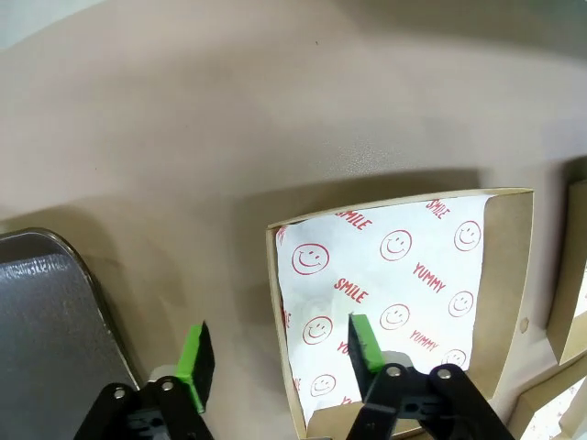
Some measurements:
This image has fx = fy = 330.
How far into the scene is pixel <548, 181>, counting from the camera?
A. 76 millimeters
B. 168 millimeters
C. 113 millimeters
B

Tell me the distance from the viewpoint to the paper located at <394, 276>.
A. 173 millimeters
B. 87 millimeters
A

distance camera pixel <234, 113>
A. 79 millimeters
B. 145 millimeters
B

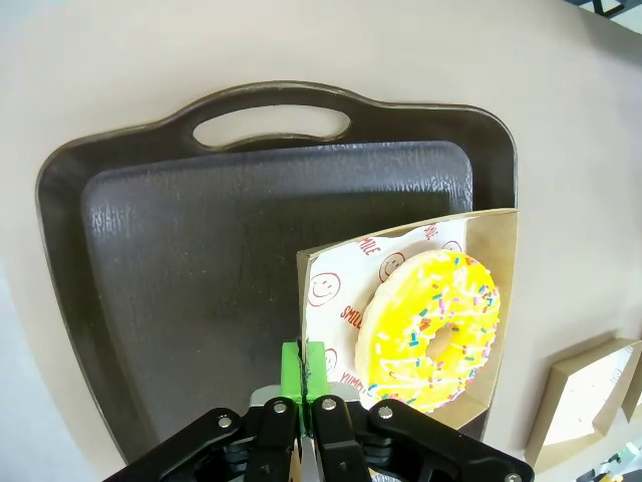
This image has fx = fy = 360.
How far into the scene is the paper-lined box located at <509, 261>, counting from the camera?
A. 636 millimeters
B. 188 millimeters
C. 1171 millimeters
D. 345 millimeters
B

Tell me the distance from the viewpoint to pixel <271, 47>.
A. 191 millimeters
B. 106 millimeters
A

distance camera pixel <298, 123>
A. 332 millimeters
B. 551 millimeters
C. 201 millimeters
C

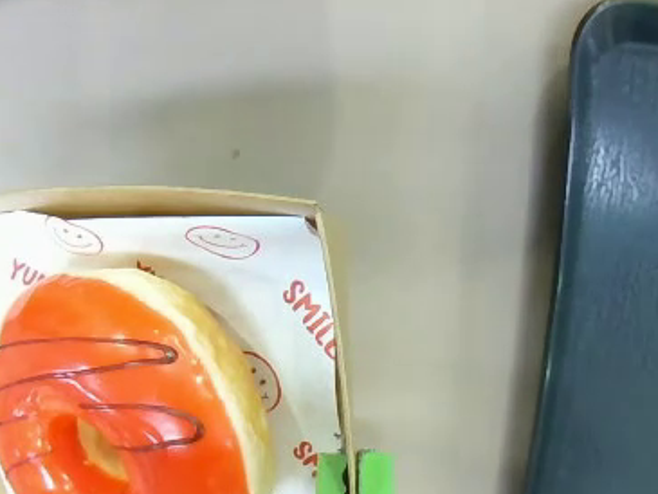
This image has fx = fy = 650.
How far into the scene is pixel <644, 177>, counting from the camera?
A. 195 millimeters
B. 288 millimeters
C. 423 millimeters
B

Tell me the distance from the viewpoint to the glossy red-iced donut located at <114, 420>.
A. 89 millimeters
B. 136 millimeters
B

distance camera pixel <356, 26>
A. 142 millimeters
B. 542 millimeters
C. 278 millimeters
C

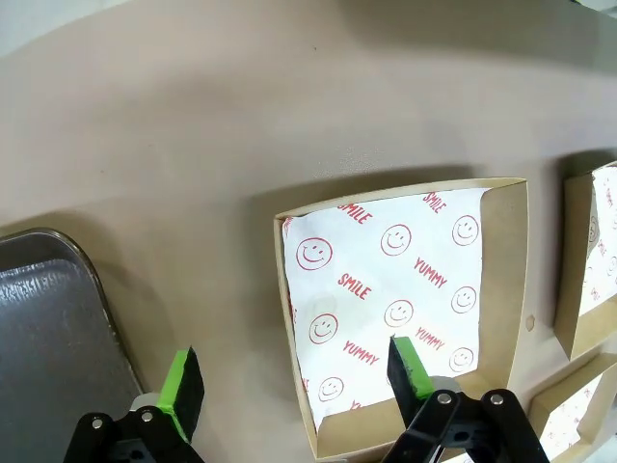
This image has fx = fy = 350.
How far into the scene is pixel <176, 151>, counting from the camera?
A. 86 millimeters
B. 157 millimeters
B

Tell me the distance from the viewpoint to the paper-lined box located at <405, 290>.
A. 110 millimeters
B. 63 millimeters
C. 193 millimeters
C

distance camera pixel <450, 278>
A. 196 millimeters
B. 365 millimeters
A

